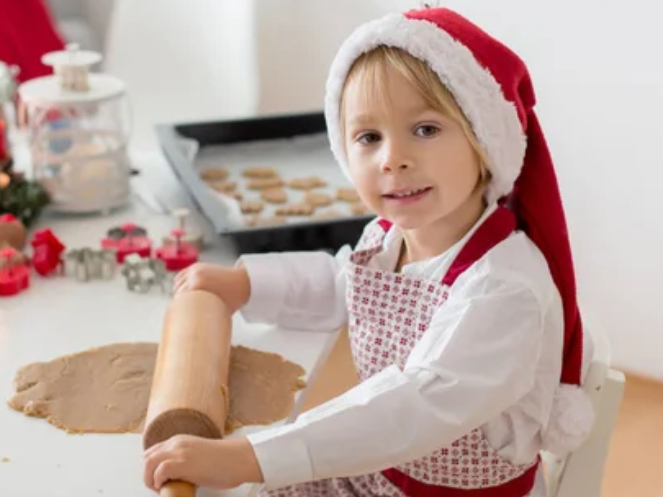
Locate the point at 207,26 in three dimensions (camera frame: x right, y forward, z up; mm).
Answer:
(-313, 2717, 559)

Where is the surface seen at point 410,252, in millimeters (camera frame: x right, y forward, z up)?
(87, 1212, -5)

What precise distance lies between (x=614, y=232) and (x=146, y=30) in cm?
129

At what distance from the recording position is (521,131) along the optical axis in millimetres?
1092

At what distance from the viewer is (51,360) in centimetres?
122

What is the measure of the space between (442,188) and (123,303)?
49 centimetres

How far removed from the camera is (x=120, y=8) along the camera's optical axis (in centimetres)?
282

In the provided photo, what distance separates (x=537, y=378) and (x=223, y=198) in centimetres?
75

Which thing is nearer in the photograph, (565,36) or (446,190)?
(446,190)

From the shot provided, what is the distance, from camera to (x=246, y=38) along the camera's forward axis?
2619mm

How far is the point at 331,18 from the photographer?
2871mm

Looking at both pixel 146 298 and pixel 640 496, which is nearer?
pixel 146 298

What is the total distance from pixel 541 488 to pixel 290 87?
6.27 ft

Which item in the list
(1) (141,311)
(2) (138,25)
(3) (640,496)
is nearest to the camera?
(1) (141,311)

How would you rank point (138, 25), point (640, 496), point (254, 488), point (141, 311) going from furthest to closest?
point (138, 25) > point (640, 496) > point (141, 311) > point (254, 488)

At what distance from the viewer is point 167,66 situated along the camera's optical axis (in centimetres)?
279

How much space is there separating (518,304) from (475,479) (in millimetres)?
210

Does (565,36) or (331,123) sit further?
(565,36)

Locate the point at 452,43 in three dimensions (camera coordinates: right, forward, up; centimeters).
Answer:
(12, 106, 20)

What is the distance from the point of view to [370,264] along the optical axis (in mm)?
1254

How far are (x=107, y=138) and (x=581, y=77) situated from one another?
131 cm

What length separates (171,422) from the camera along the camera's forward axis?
101cm

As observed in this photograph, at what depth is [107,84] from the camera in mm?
1613
